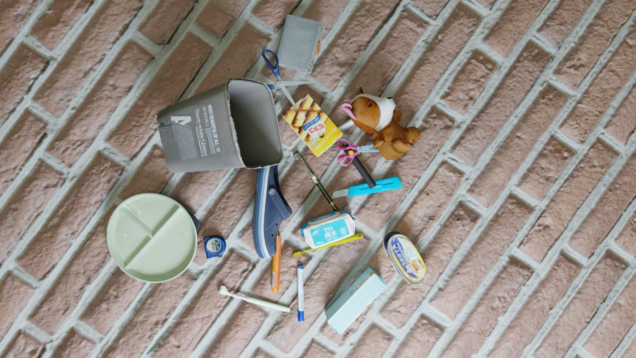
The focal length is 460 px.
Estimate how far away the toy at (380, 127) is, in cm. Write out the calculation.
Edge pixels: (358, 89), (409, 149)
True size across the view: about 19.5 cm
Size in the image = sqrt((409 - 358)^2 + (149 - 89)^2) = 79 px
Depth = focal length * true size / size in the image = 460 * 19.5 / 79 = 113.5 cm
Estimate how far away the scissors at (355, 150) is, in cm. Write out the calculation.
Edge pixels: (338, 149), (377, 149)
True size across the view: about 10.0 cm
Size in the image = 377 - 338 = 39 px
Depth = focal length * true size / size in the image = 460 * 10.0 / 39 = 117.9 cm
